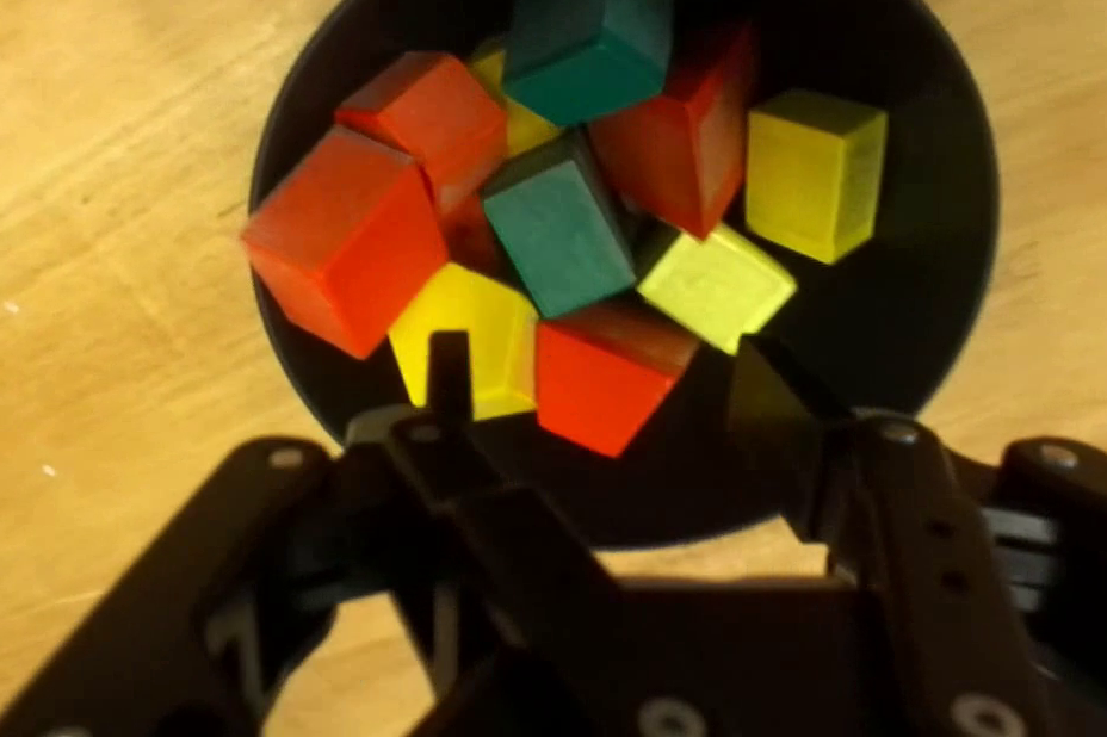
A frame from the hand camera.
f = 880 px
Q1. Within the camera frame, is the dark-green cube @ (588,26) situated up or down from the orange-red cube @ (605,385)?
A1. Up.

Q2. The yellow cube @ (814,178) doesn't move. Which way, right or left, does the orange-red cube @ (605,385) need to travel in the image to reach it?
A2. Right.

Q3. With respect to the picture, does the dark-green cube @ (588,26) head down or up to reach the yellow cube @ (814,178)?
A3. Down.

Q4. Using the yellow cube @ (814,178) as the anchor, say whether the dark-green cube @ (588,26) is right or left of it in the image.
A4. Left.

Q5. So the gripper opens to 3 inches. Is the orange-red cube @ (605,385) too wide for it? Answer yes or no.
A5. No.

